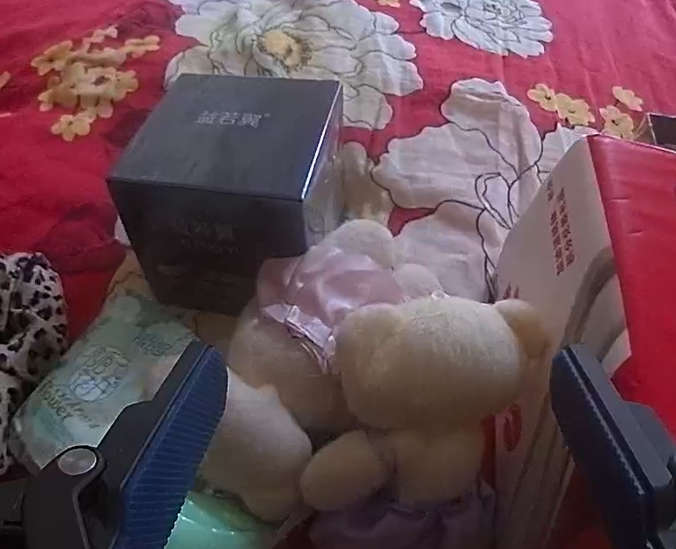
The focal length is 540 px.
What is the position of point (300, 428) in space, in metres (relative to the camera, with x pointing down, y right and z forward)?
(0.045, -0.011, 0.152)

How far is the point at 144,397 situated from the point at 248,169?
0.081 meters

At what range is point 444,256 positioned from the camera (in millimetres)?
227

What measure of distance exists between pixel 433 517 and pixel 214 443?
6.6cm

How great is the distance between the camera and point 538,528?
0.132 meters

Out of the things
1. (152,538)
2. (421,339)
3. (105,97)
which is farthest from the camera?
(105,97)

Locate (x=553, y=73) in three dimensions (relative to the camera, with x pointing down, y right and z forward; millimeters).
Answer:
(-126, 136, 306)

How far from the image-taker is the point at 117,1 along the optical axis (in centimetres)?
33.4

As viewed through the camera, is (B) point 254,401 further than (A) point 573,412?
Yes

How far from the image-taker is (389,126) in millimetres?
270

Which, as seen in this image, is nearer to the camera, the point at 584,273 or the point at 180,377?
the point at 180,377

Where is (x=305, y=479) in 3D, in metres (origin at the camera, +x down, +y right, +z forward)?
(0.059, -0.010, 0.148)

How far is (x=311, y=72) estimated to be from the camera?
0.295 meters

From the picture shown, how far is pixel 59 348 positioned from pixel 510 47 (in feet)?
1.017

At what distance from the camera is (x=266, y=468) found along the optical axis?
5.81 inches

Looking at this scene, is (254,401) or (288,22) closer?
(254,401)

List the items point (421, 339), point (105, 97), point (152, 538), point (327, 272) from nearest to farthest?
point (152, 538) → point (421, 339) → point (327, 272) → point (105, 97)

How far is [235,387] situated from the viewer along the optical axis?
15.3 cm

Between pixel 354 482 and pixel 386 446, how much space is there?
0.014m

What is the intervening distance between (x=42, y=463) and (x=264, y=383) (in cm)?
8.3

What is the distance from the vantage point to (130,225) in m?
0.190

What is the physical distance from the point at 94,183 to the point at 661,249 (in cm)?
24.4

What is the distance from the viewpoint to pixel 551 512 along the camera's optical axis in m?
0.127
